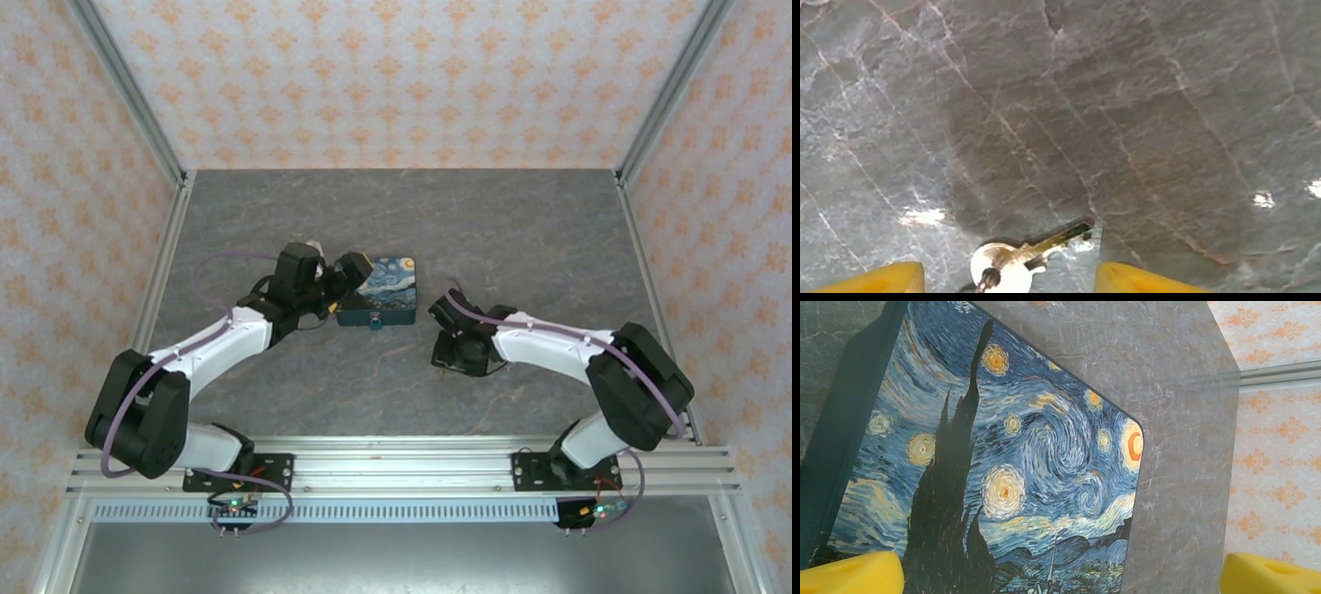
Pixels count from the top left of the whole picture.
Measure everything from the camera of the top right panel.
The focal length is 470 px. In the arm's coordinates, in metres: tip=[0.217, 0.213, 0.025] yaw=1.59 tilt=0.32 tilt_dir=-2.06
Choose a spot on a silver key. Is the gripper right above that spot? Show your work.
Silver key: at (1025, 253)
Going straight down, the gripper lands at: (1024, 252)
Offset right in the image ≈ 0.000 m
Offset up in the image ≈ -0.001 m
Image right, in the arm's axes = (cos(yaw), sin(yaw)) = (cos(1.59), sin(1.59)) = (-0.019, 1.000)
Image up, in the arm's axes = (-sin(yaw), cos(yaw)) = (-1.000, -0.019)
Move = offset right · image right + offset up · image up = 0.000 · (-0.019, 1.000) + (-0.001) · (-1.000, -0.019) = (0.001, 0.000) m
New position = tip + move = (0.217, 0.213) + (0.001, 0.000) = (0.218, 0.213) m
Distance to move = √(0.001² + 0.000²) = 0.001 m
Lined up (within 0.02 m)? 0.001 < 0.02, so yes
